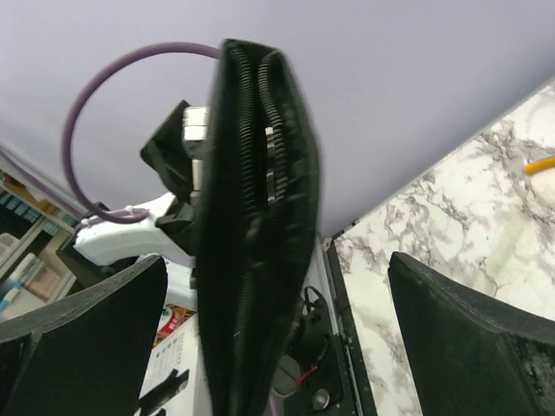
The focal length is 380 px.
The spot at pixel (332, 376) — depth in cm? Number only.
55.8

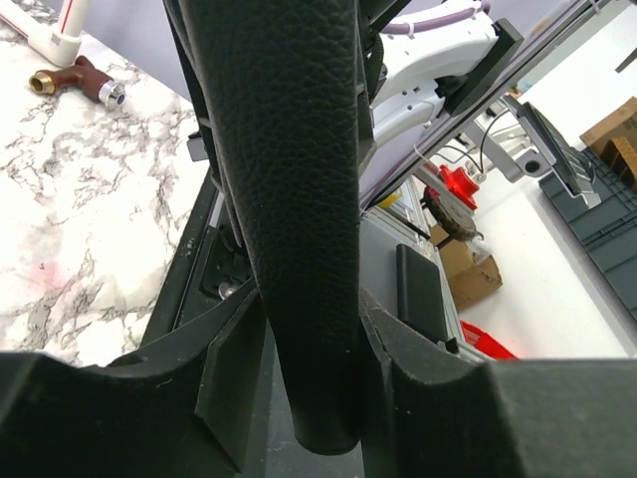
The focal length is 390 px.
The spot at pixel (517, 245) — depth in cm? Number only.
253.0

